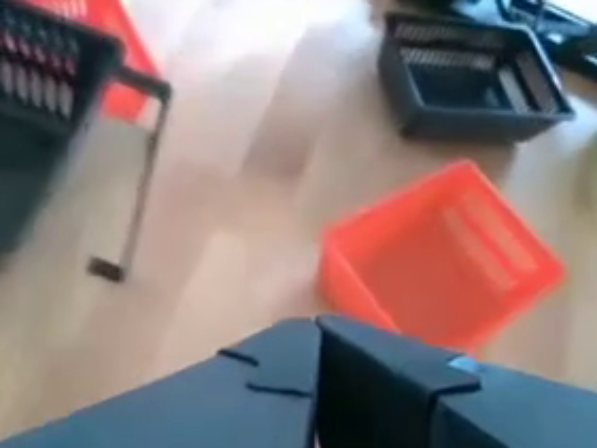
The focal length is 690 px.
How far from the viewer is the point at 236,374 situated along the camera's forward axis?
0.077m

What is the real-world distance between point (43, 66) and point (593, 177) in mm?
550

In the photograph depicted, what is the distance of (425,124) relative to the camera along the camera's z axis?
0.607 meters

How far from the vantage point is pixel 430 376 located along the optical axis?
74 millimetres

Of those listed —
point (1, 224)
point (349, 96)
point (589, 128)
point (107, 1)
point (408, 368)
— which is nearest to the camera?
point (408, 368)

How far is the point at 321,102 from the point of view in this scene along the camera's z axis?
0.612 m

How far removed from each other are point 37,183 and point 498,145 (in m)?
0.478

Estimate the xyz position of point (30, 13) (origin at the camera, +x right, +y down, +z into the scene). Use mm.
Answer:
(-118, -93, 294)

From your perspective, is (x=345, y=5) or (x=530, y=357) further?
(x=345, y=5)

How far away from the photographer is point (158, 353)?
1.421ft

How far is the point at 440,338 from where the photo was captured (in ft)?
1.660

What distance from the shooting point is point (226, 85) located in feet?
1.919

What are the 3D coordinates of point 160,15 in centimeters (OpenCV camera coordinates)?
(-12.4, -18.6, 60.6)

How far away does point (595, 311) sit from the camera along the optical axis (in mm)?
585

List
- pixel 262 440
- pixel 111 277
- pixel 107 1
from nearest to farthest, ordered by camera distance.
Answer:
pixel 262 440
pixel 111 277
pixel 107 1

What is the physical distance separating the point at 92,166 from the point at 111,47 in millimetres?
56

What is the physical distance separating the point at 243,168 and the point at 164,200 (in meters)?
0.074

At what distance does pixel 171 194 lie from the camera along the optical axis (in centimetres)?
50.3

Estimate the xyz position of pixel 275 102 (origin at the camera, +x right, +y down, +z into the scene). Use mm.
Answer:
(-21, -104, 593)

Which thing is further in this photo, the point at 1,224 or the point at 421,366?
the point at 1,224

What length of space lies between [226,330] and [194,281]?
0.134ft

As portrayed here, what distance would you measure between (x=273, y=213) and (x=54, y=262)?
10.31 inches

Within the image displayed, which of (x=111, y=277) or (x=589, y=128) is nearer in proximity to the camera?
(x=111, y=277)
